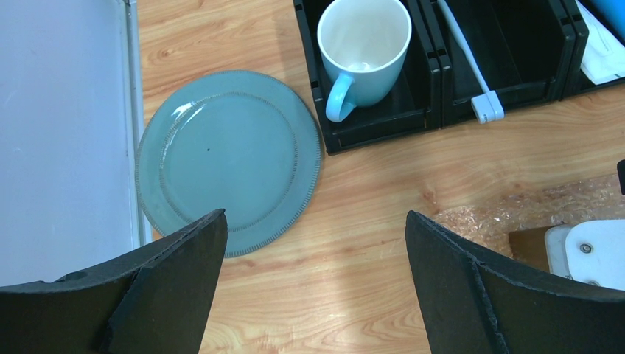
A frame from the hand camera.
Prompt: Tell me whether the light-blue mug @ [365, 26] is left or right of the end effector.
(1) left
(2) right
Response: (2)

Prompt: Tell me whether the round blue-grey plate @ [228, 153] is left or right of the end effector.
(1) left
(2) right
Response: (1)

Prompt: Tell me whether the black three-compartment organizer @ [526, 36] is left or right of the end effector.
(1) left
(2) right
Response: (2)

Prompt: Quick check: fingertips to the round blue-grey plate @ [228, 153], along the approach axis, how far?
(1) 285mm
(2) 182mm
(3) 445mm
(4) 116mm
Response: (2)

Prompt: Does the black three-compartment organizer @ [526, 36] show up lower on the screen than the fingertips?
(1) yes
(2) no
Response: (2)

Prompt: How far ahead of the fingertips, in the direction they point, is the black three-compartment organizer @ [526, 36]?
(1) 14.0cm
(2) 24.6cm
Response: (2)

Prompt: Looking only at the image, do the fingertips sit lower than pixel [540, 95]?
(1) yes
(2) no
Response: (1)

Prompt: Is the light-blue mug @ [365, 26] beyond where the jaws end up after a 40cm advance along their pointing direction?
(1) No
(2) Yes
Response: (1)

